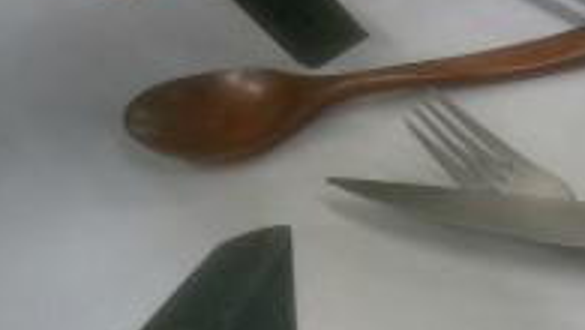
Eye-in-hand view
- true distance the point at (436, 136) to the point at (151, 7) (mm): 153
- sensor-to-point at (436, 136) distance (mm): 236
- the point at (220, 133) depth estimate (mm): 243
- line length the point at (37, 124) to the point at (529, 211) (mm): 202
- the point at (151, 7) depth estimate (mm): 320
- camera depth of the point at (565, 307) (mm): 185
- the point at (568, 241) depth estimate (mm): 185
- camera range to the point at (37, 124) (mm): 294
